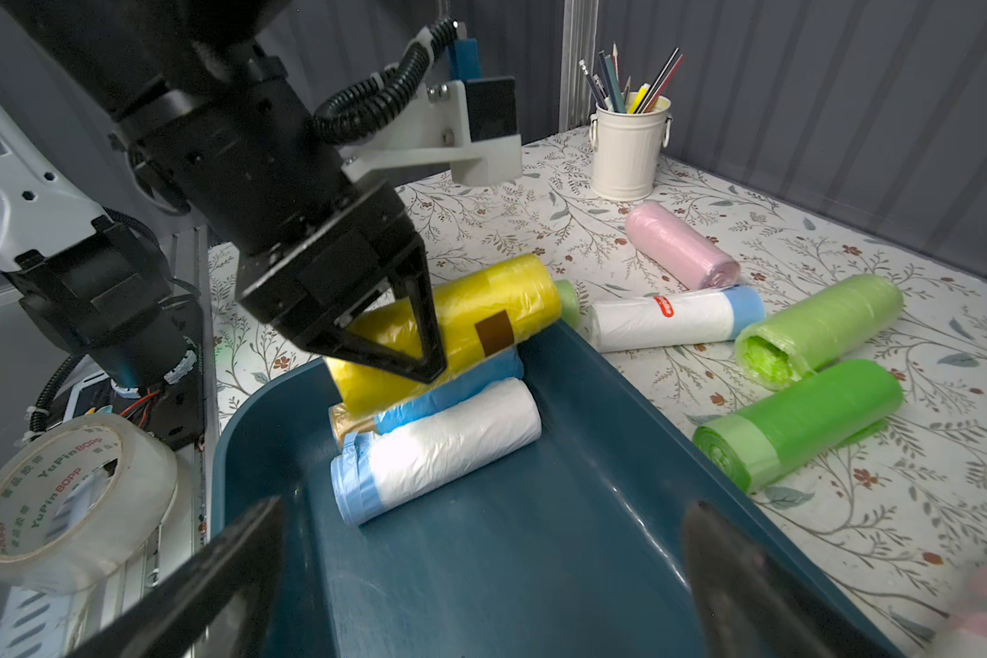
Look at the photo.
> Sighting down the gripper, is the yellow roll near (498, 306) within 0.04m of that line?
yep
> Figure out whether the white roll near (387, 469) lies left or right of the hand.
left
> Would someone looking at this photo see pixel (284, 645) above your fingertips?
nope
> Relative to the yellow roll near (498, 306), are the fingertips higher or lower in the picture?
lower
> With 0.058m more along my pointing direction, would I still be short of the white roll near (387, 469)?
yep
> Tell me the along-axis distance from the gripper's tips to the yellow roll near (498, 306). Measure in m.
approximately 0.134m
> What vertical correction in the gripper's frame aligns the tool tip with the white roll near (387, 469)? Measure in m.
0.122m down
